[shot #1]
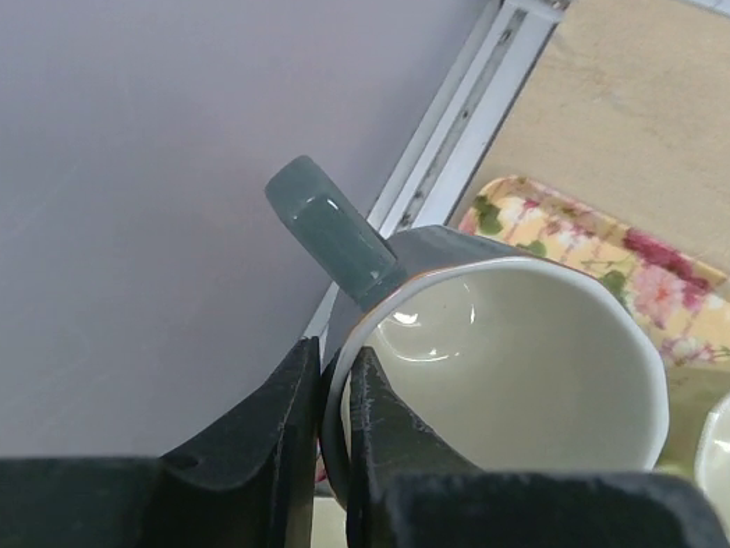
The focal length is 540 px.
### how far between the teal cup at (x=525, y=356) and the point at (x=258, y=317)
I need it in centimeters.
19.7

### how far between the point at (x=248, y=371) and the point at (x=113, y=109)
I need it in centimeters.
23.1

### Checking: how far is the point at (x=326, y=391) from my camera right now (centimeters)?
11.0

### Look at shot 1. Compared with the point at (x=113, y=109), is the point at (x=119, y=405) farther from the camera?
yep

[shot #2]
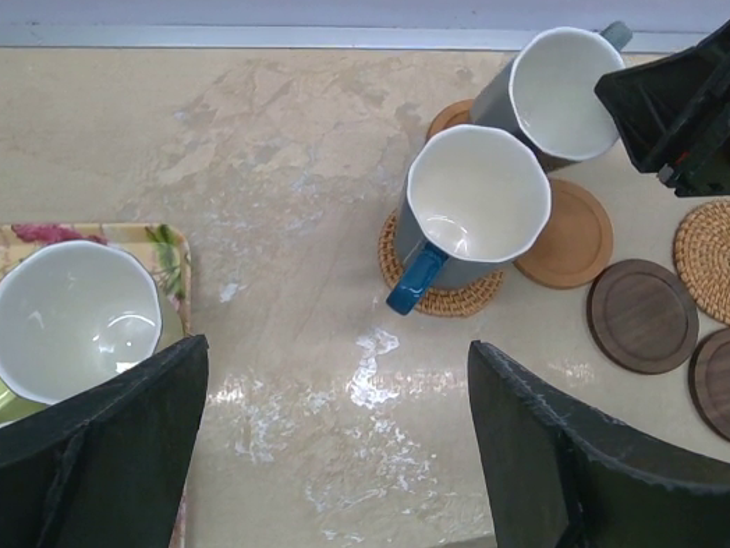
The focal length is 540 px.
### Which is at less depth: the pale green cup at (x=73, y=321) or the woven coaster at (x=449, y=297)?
pale green cup

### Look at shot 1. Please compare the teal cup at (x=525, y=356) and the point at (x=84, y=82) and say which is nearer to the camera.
point at (x=84, y=82)

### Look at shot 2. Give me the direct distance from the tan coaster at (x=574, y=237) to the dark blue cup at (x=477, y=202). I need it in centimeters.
11.8

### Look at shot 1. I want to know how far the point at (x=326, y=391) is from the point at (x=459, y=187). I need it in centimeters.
29.7

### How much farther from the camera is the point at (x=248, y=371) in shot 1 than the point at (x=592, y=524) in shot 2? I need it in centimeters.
28.6

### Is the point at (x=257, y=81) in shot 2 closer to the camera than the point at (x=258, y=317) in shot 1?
nope

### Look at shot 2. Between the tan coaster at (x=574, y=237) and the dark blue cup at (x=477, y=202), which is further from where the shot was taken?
tan coaster

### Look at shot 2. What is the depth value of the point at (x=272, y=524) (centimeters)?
36.1

